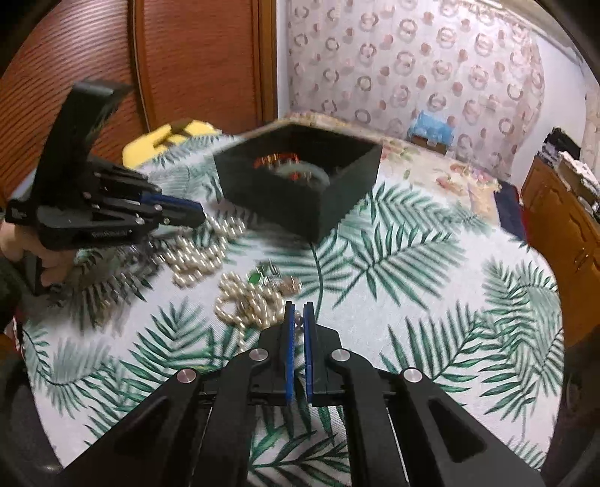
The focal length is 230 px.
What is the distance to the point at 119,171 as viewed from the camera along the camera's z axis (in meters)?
0.16

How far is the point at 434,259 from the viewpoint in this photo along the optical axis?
0.18m

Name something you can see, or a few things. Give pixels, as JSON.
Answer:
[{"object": "small-pearl necklace", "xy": [247, 300]}]

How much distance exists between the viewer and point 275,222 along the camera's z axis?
0.696 ft

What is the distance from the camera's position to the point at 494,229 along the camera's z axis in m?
0.21

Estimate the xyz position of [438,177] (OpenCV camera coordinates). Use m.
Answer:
(0.644, -0.345, 0.882)

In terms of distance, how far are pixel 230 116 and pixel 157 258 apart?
3.777 feet

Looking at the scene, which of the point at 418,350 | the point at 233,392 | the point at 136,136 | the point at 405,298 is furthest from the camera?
the point at 136,136

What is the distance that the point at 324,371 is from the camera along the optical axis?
0.07m

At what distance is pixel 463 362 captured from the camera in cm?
12.0

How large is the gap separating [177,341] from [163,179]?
0.27 metres

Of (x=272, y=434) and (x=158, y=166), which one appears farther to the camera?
(x=158, y=166)

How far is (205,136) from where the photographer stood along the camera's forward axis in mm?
412

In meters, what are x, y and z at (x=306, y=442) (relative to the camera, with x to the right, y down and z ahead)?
(0.004, 0.106, 0.097)

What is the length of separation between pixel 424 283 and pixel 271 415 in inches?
5.86

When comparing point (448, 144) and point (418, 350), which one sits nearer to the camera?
point (418, 350)

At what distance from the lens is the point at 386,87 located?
1.47 meters

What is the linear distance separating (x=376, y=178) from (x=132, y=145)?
2.242ft
